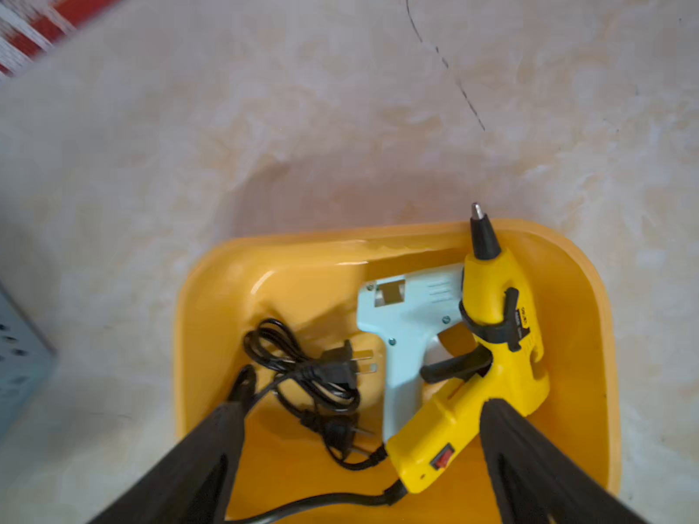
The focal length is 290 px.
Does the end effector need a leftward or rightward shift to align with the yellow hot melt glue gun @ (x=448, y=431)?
right
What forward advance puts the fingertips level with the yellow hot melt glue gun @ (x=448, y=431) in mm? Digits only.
45
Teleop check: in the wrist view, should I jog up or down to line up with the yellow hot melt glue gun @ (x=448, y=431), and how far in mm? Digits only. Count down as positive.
68
